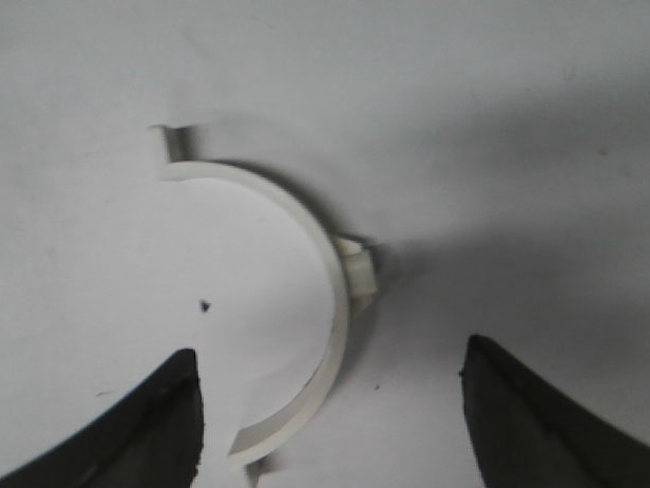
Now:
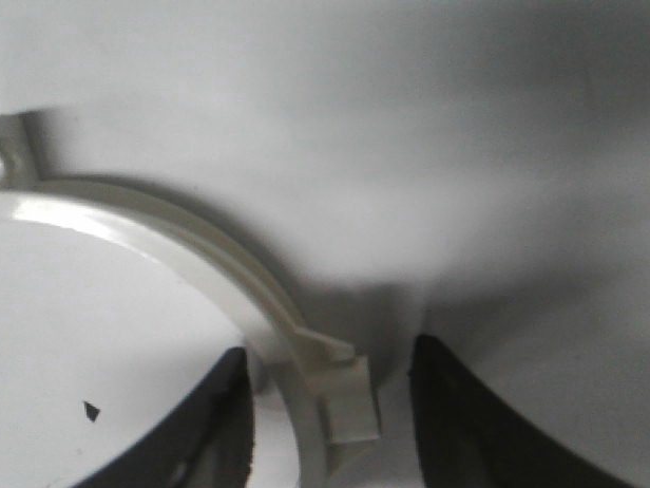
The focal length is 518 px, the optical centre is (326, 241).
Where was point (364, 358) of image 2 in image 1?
[367, 251]
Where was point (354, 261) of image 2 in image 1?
[360, 203]
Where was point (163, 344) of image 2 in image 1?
[251, 258]
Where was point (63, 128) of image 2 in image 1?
[200, 134]
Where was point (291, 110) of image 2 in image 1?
[324, 121]
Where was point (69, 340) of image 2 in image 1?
[196, 257]
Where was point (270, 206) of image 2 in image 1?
[313, 173]
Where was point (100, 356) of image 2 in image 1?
[214, 267]
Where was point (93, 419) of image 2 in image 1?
[205, 311]
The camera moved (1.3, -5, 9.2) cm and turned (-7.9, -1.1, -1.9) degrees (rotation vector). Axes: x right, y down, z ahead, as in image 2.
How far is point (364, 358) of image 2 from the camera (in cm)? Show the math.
In image 1: (367, 251)
Lens distortion: small
With the camera's turn undone = (367, 251) rotated by (7.9, 1.1, 1.9) degrees = (378, 181)
Parallax in y = 181 - 358 = -177 px
Pixels from centre = 181 - 241 = -60 px
Depth = (focal length × move down - pixels from centre × move ahead) / parallax = (518 × (-5) - (-60) × 9.2) / (-177) = (-2590 - (-552)) / (-177) = -2038 / (-177) = 11.5 cm
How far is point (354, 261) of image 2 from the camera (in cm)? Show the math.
In image 1: (360, 203)
Lens distortion: small
With the camera's turn undone = (360, 203) rotated by (7.9, 1.1, 1.9) degrees = (373, 131)
Parallax in y = 131 - 261 = -130 px
Pixels from centre = 131 - 241 = -110 px
Depth = (focal length × move down - pixels from centre × move ahead) / parallax = (518 × (-5) - (-110) × 9.2) / (-130) = (-2590 - (-1012)) / (-130) = -1578 / (-130) = 12.1 cm
